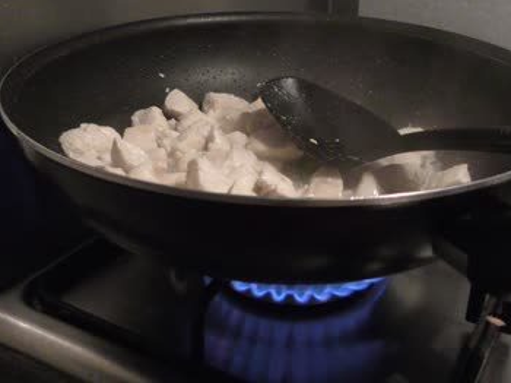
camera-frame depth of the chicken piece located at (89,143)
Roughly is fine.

approximately 48 centimetres

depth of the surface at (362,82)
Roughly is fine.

approximately 56 centimetres

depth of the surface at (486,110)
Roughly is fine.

approximately 51 centimetres

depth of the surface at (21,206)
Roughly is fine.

approximately 50 centimetres

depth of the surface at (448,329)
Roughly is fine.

approximately 45 centimetres

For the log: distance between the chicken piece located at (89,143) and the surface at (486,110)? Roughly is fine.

approximately 21 centimetres

